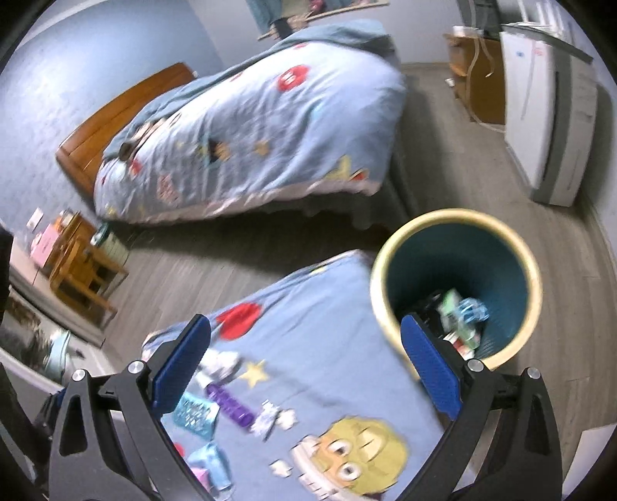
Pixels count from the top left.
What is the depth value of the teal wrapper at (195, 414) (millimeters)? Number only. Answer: 299
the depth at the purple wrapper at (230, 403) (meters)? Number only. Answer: 0.28
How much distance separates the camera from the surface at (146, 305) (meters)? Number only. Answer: 0.91
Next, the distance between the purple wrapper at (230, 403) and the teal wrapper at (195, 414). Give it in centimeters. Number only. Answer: 9
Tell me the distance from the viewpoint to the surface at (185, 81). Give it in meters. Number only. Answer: 1.91
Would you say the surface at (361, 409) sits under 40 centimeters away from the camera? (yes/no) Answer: yes
